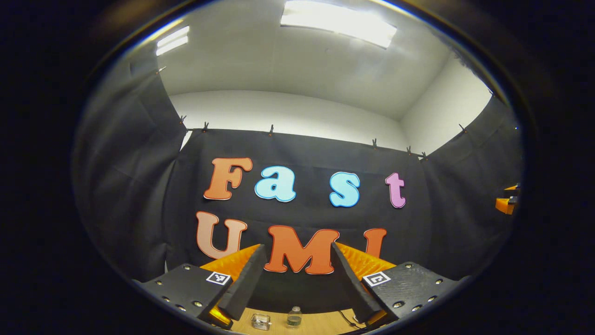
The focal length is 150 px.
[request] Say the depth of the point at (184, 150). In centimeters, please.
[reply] 69.8 cm
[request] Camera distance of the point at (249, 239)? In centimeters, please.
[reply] 56.7 cm
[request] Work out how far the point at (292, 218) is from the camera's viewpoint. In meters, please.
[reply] 0.610 m
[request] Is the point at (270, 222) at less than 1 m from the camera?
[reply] yes
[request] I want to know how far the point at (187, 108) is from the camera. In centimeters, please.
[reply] 132.6 cm
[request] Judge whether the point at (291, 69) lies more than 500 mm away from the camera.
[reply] yes
